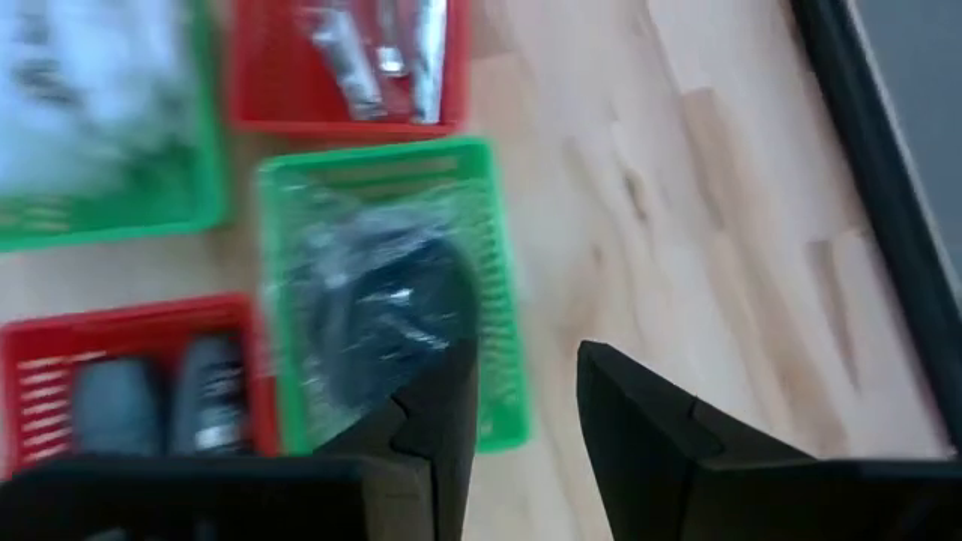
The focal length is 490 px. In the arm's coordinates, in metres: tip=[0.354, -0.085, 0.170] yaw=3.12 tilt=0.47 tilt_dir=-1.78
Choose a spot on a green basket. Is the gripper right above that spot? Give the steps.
Green basket: at (382, 173)
Where the gripper would land: (470, 334)
Gap right in the image ≈ -0.049 m
Gap up in the image ≈ 0.081 m
Image right, in the arm's axes = (cos(yaw), sin(yaw)) = (cos(3.12), sin(3.12)) = (-1.000, 0.022)
Image up, in the arm's axes = (-sin(yaw), cos(yaw)) = (-0.022, -1.000)
Move = gap right × image right + gap up × image up = -0.049 × (-1.000, 0.022) + 0.081 × (-0.022, -1.000) = (0.047, -0.082) m
Target = tip + move = (0.354, -0.085) + (0.047, -0.082) = (0.401, -0.167) m
Length of the move = √(0.047² + (-0.082)²) = 0.095 m
Lined up (within 0.02 m)? 0.095 ≥ 0.02, so no
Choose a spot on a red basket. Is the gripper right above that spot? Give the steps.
Red basket: at (148, 331)
Where the gripper would land: (470, 334)
Gap right in the image ≈ -0.165 m
Gap up in the image ≈ 0.001 m
Image right, in the arm's axes = (cos(yaw), sin(yaw)) = (cos(3.12), sin(3.12)) = (-1.000, 0.022)
Image up, in the arm's axes = (-sin(yaw), cos(yaw)) = (-0.022, -1.000)
Move = gap right × image right + gap up × image up = -0.165 × (-1.000, 0.022) + 0.001 × (-0.022, -1.000) = (0.165, -0.005) m
Target = tip + move = (0.354, -0.085) + (0.165, -0.005) = (0.519, -0.090) m
Length of the move = √(0.165² + (-0.005)²) = 0.165 m
Lined up (within 0.02 m)? 0.165 ≥ 0.02, so no
